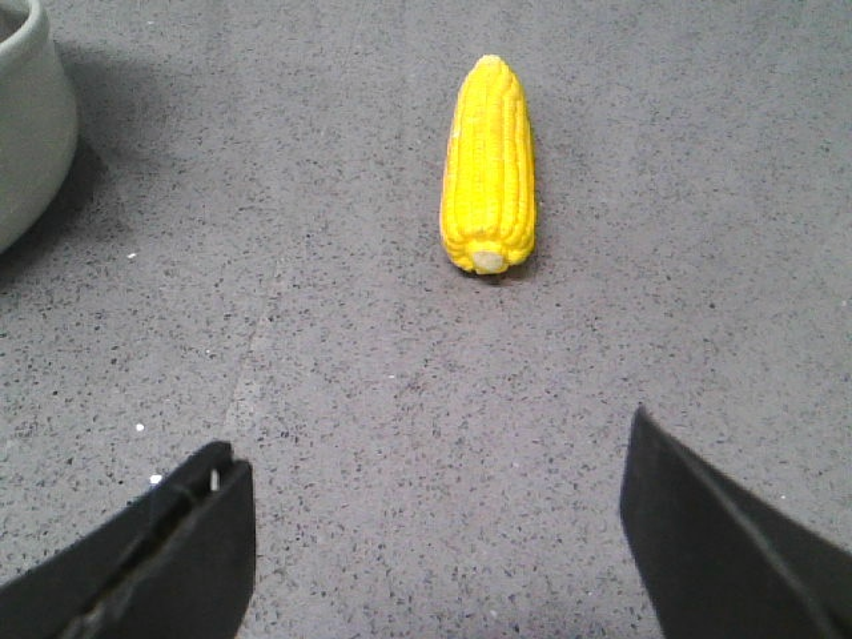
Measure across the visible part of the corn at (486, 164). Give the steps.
Physical size ≈ 4.8 cm
Edge pixels: (446, 164), (533, 164)
Apparent size = 533 - 446 = 87 px
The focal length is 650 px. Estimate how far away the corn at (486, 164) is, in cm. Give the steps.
Depth = focal length × physical size / apparent size = 650 × 4.8 / 87 = 35.9 cm
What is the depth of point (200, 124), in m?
0.434
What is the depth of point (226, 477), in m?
0.103
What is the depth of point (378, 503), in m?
0.282
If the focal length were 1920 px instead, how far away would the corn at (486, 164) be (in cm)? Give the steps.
Depth = focal length × physical size / apparent size = 1920 × 4.8 / 87 = 105.9 cm
